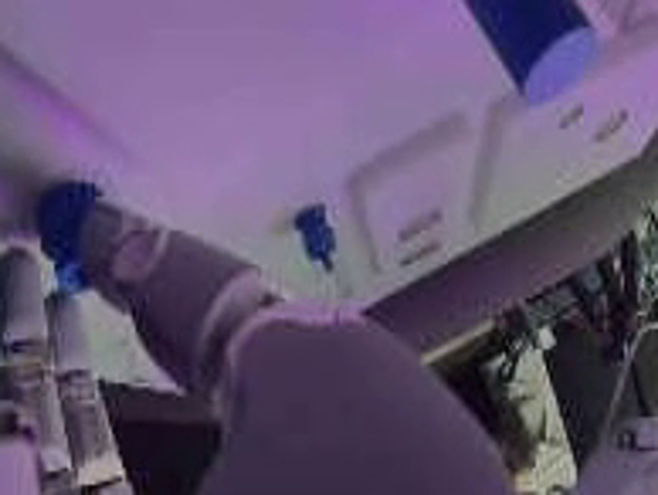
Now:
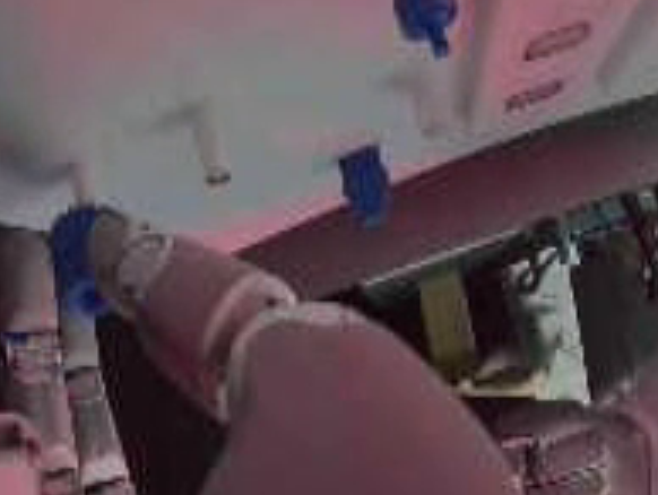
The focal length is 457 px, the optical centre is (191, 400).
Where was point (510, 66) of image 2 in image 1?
[394, 244]
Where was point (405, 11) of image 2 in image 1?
[308, 247]
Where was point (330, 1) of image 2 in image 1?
[270, 241]
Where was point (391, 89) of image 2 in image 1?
[320, 271]
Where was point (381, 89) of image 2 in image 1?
[313, 273]
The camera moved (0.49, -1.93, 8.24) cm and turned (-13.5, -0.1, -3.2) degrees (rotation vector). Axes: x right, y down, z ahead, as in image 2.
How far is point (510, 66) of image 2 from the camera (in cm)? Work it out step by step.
Same point in image 1: (394, 244)
Lens distortion: too large to triangulate
Estimated depth ≈ 11.3 cm
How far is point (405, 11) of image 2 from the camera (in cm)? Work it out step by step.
Same point in image 1: (308, 247)
Lens distortion: too large to triangulate
Estimated depth ≈ 8.0 cm
